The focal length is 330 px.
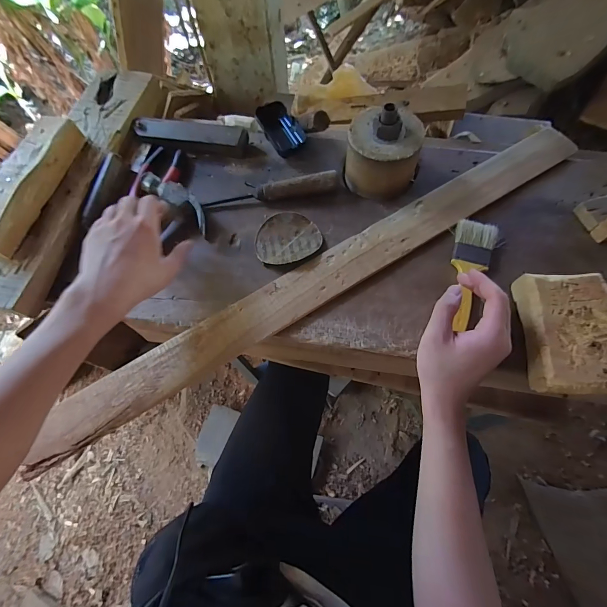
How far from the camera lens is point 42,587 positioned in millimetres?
969

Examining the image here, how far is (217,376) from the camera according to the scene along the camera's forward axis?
115.3 centimetres

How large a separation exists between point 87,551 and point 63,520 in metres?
0.135

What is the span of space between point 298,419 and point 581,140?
1.713 metres

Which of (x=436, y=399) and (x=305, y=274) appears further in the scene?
(x=305, y=274)

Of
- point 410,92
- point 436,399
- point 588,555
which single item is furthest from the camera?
point 588,555

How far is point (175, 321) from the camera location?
17.11 inches

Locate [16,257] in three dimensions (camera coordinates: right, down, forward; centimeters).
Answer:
(-37.7, -6.0, 43.9)

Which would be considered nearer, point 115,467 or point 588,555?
point 588,555

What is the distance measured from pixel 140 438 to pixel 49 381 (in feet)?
3.086

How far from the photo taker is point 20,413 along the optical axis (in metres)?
0.295

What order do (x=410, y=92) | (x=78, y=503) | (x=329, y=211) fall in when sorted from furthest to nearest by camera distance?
1. (x=78, y=503)
2. (x=410, y=92)
3. (x=329, y=211)

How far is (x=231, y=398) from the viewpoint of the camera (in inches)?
44.73

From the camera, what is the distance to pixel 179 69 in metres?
0.810

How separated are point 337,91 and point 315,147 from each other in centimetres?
25.5

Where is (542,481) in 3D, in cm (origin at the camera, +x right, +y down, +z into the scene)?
(68.5, 50.9, 95.5)

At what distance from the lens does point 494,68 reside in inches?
52.54

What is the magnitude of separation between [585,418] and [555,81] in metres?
1.253

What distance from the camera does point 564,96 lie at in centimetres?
149.3

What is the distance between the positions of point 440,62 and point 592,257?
5.757 ft

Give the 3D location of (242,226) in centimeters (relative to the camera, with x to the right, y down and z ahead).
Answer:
(-8.8, -11.1, 48.4)

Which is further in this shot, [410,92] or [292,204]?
[410,92]

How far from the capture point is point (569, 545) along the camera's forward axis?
35.00 inches
